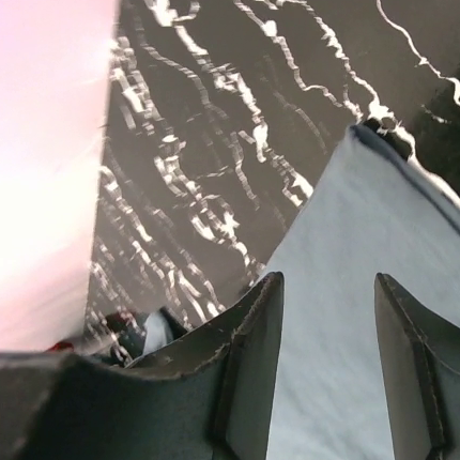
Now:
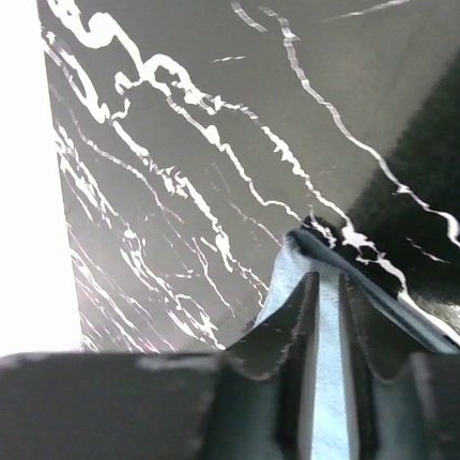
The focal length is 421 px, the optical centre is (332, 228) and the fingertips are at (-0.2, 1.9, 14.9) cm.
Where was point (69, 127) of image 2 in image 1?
[131, 35]
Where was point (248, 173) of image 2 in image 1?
[296, 62]
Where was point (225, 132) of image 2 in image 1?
[282, 25]
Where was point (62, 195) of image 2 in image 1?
[105, 106]
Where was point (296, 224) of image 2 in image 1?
[331, 105]
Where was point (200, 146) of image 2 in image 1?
[257, 40]
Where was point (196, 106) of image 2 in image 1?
[259, 2]
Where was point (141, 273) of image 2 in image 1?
[173, 179]
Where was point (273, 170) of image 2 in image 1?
[318, 56]
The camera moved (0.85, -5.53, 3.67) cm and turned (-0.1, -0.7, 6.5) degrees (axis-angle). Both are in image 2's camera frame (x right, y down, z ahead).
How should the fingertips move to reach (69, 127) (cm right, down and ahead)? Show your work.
In image 1: (131, 35)
Lens distortion: small
Without the rotation = (131, 35) rotated by (0.1, 0.7, -6.5) degrees = (117, 59)
Disparity in y = 59 - 127 = -68 px
Pixels from centre = 59 - 228 = -169 px
Depth = (focal length * move down - pixels from centre * move ahead) / disparity = (421 * (-5.53) - (-169) * 3.67) / (-68) = (-2328.13 - (-620.23)) / (-68) = -1707.9 / (-68) = 25.1 cm
Right of the camera ≈ -16.0 cm
Down from the camera ≈ -6.1 cm
From the fingertips = (right, down, depth) - fingertips = (-16.0, -6.1, 25.1) - (-0.2, 1.9, 14.9) = (-15.8, -8.0, 10.2) cm
Between the fingers? no
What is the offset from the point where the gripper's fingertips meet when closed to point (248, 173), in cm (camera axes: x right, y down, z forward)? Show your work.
In image 1: (296, 62)
Lens distortion: small
Without the rotation = (296, 62) rotated by (0.1, 0.7, -6.5) degrees = (283, 66)
Disparity in y = 66 - 173 = -107 px
Pixels from centre = 66 - 228 = -162 px
Depth = (focal length * move down - pixels from centre * move ahead) / disparity = (421 * (-5.53) - (-162) * 3.67) / (-107) = (-2328.13 - (-594.54)) / (-107) = -1733.59 / (-107) = 16.2 cm
Right of the camera = (x - centre x) * depth / focal length = (248 - 332) * 16.2 / 421 = -3.2 cm
Down from the camera = (y - centre y) * depth / focal length = (173 - 228) * 16.2 / 421 = -2.1 cm
From the fingertips = (right, down, depth) - fingertips = (-3.2, -2.1, 16.2) - (-0.2, 1.9, 14.9) = (-3.0, -4.0, 1.3) cm
Between the fingers? no
